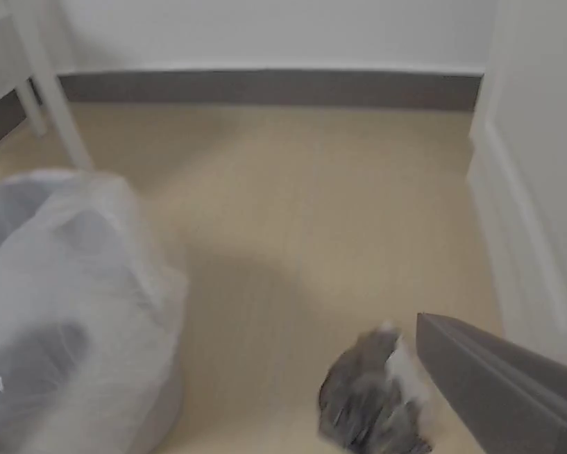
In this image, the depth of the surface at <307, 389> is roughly 0.388 m.
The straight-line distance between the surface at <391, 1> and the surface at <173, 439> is 0.728 m.
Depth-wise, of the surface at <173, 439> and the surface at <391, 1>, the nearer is the surface at <173, 439>.
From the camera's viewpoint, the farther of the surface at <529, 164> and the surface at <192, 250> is the surface at <192, 250>.
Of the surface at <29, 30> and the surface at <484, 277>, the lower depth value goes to the surface at <29, 30>.
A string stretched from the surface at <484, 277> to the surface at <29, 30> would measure 0.678 m.
